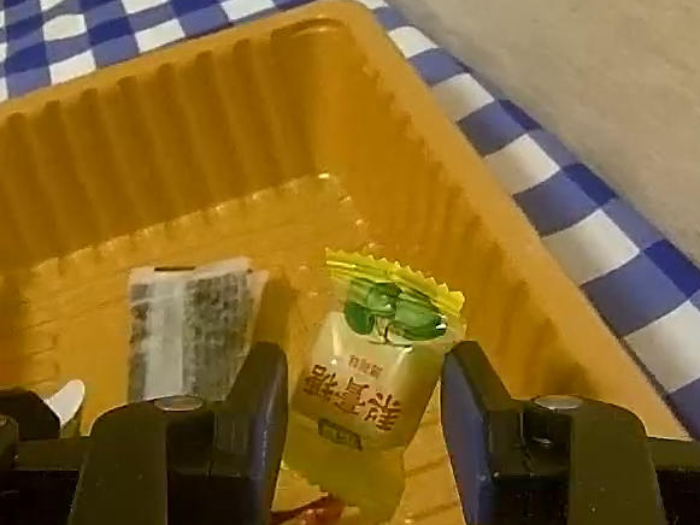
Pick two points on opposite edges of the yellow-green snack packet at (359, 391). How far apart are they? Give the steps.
Physical span ≈ 4.0 cm
Edge pixels: (321, 490), (407, 267)
Span in pixels = sqrt((407 - 321)^2 + (490 - 267)^2) = 239 px
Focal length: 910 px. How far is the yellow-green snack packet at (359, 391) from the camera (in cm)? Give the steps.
Depth = focal length * physical span / span in pixels = 910 * 4.0 / 239 = 15.2 cm
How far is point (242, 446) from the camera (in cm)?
9.5
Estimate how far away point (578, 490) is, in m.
0.076
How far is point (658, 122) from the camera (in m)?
0.297
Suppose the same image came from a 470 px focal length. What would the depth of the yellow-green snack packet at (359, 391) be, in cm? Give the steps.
Depth = focal length * physical span / span in pixels = 470 * 4.0 / 239 = 7.9 cm
